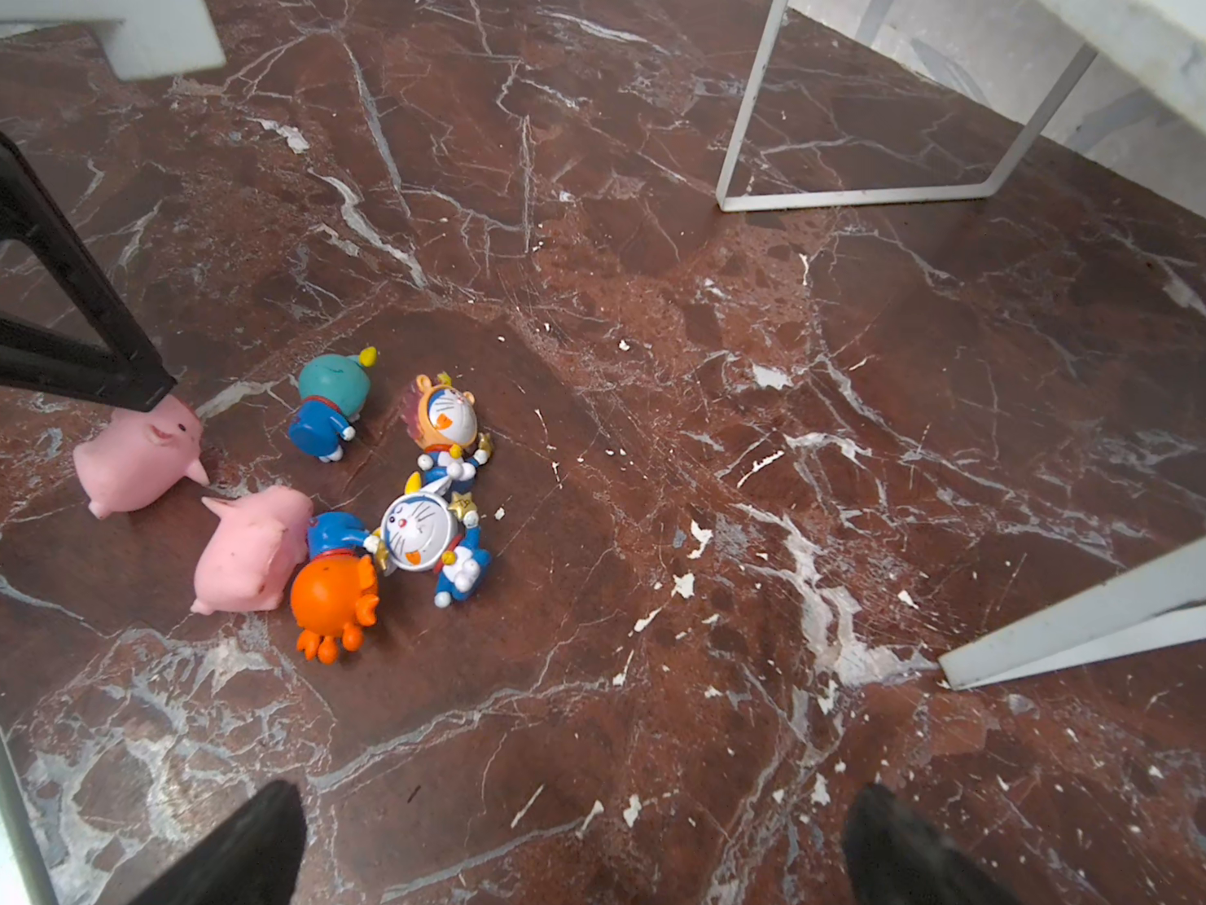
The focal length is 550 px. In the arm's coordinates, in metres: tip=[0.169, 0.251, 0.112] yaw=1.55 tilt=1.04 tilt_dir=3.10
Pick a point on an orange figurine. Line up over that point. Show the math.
Orange figurine: at (335, 599)
Where the gripper would land: (547, 838)
Error right in the picture: about -0.074 m
Error up in the picture: about 0.065 m
Picture right, in the arm's axes = (cos(yaw), sin(yaw)) = (cos(1.55), sin(1.55)) = (0.021, 1.000)
Picture up, in the arm's axes = (-sin(yaw), cos(yaw)) = (-1.000, 0.021)
Move = error right * picture right + error up * picture up = -0.074 * (0.021, 1.000) + 0.065 * (-1.000, 0.021) = (-0.067, -0.073) m
Goal = tip + move = (0.169, 0.251) + (-0.067, -0.073) = (0.102, 0.178) m
Length of the move = sqrt((-0.067)^2 + (-0.073)^2) = 0.099 m
Lined up already (within 0.02 m)? 0.099 >= 0.02, so no
